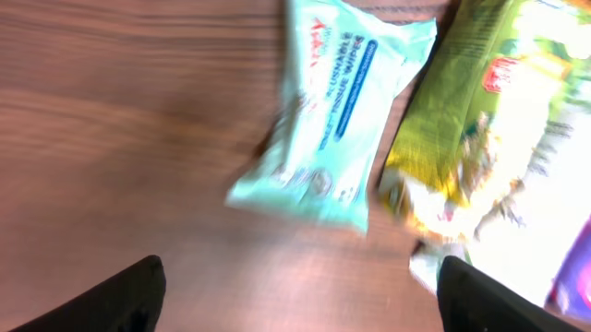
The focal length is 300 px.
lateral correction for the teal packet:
right
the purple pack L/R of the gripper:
right
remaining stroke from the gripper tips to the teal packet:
8.2 cm
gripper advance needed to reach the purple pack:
4.8 cm
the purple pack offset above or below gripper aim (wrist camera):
down 5.5 cm
